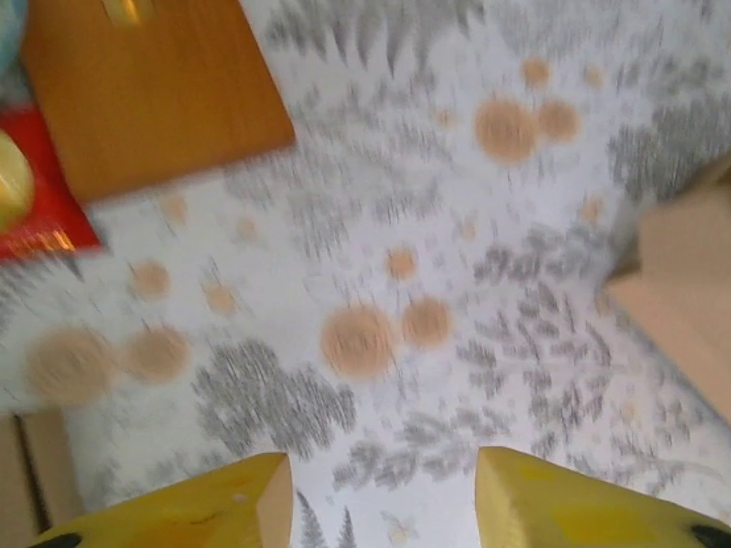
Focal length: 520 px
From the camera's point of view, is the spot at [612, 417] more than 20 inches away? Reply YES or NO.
NO.
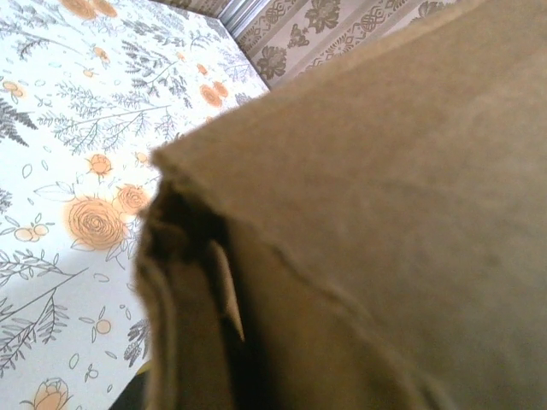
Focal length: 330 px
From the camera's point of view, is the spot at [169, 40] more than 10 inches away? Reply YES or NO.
YES.
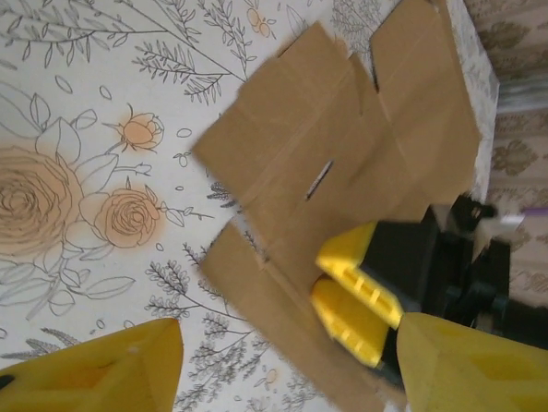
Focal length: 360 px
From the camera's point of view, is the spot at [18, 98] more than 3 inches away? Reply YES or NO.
YES.
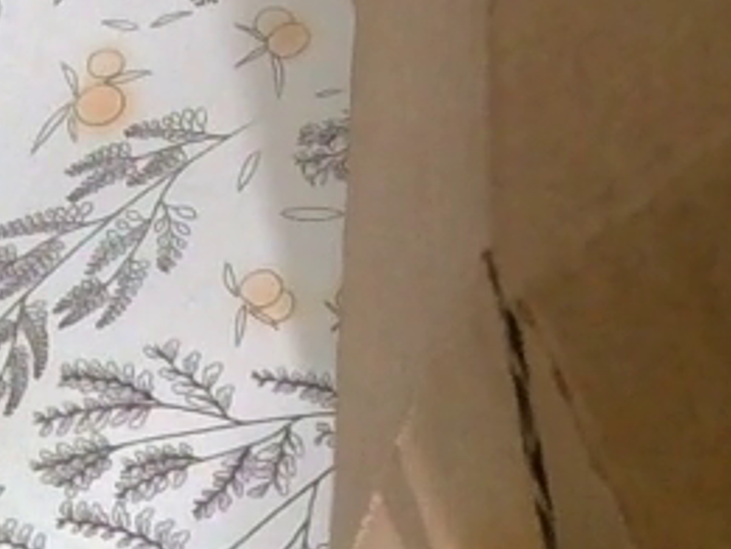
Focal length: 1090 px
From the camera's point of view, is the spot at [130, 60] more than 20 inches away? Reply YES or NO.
NO.
